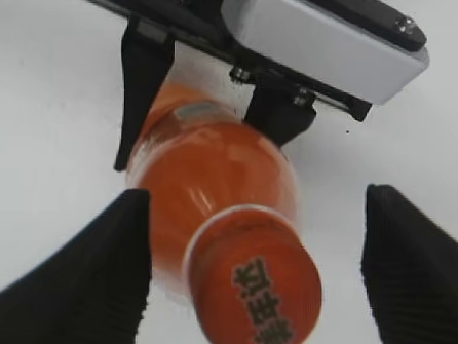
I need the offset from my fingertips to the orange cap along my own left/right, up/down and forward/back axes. Left by 0.1 inches, down by 0.1 inches, back by 0.6 inches.
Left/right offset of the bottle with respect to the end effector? Left by 0.3 inches.
